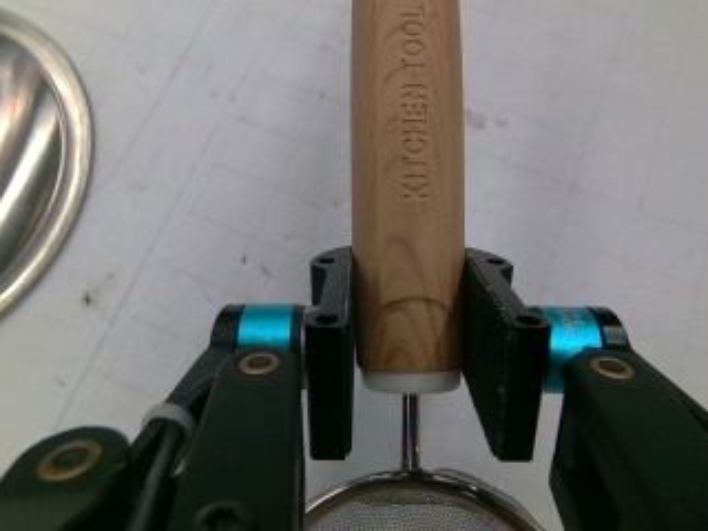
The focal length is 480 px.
the surface at 388,299 z-depth (meters) = 0.09
estimated depth of the surface at 290,167 (meters) = 0.17
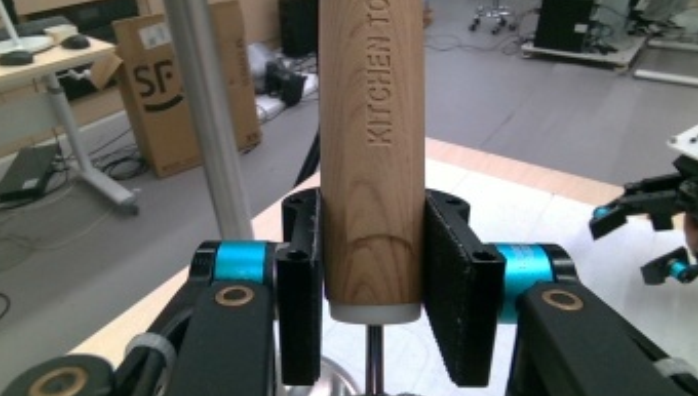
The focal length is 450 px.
the light wooden handle at 372,134 z-depth (meters) = 0.09
estimated depth of the surface at 664,161 (meters) = 2.02
